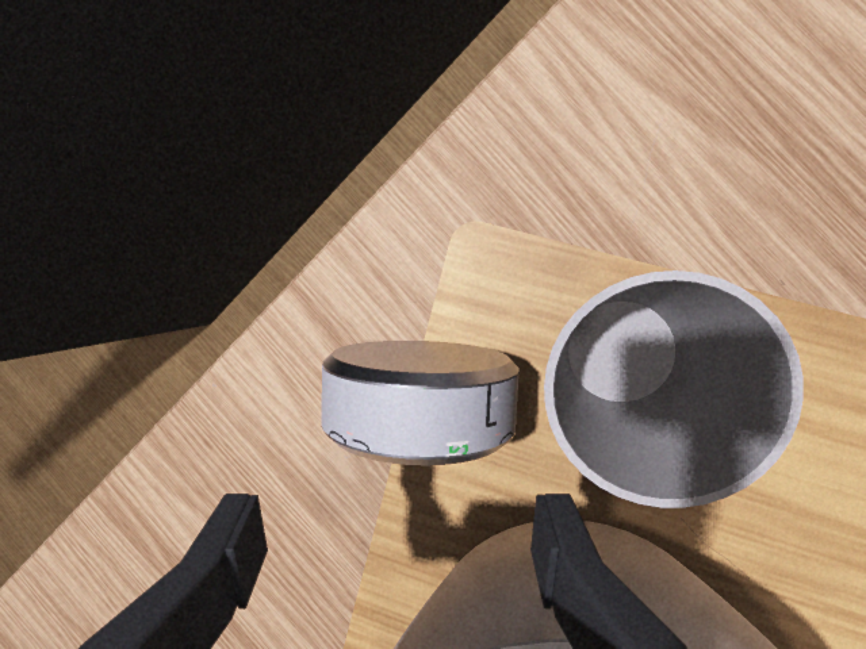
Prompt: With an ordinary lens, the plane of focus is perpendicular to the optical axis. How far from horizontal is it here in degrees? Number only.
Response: 12

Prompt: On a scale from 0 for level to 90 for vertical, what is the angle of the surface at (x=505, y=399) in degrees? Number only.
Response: 65

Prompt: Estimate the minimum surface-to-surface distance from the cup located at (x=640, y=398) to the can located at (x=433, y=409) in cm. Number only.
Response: 1.4

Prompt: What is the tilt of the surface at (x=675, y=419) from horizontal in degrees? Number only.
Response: 82

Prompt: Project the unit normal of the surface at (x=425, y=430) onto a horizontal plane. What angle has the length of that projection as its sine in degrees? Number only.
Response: 14

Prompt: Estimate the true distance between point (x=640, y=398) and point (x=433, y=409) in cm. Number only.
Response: 11.8

